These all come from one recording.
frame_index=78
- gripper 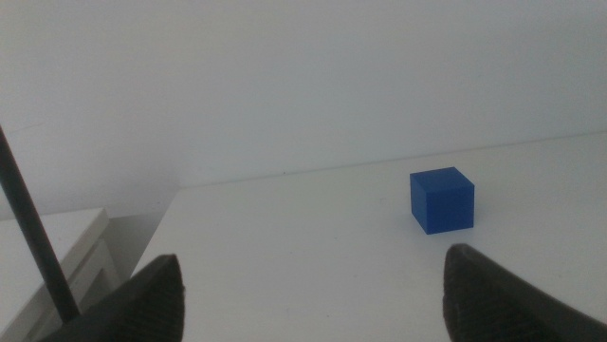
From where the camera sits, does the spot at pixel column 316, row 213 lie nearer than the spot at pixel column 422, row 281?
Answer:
no
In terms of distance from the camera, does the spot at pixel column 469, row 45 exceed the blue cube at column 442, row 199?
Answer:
yes
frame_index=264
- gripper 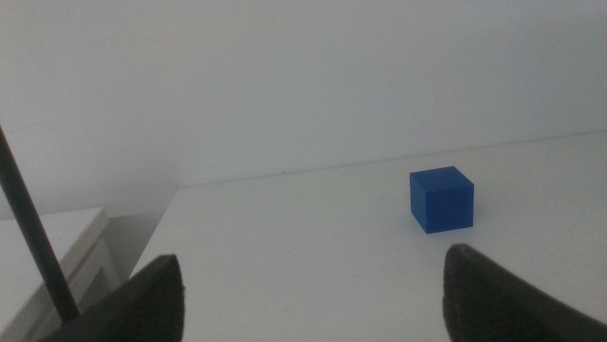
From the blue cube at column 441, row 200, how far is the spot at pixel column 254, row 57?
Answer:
It comes to 0.302 m.
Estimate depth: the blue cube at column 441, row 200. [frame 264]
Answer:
I'd estimate 0.425 m.
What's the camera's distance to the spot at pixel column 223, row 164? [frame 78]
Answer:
0.620 m.
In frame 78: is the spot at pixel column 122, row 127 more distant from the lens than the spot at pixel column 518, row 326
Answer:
yes
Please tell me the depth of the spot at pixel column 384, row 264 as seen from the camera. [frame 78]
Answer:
That's 0.406 m.
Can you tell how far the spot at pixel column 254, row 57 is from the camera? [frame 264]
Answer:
The depth is 0.564 m.
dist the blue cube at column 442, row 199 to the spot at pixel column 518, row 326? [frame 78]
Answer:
About 0.355 m, straight-line.
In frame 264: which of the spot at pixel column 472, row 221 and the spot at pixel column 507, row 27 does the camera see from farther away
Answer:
The spot at pixel column 507, row 27, I'd say.
